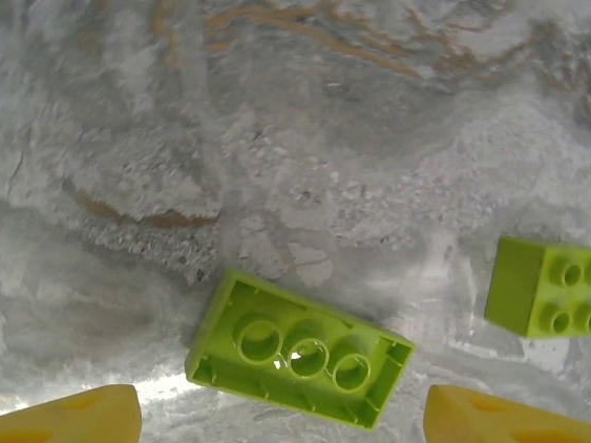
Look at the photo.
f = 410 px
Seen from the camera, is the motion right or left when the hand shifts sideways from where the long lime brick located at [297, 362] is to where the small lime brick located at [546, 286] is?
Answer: right
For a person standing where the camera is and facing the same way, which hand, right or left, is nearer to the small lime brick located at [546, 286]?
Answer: right
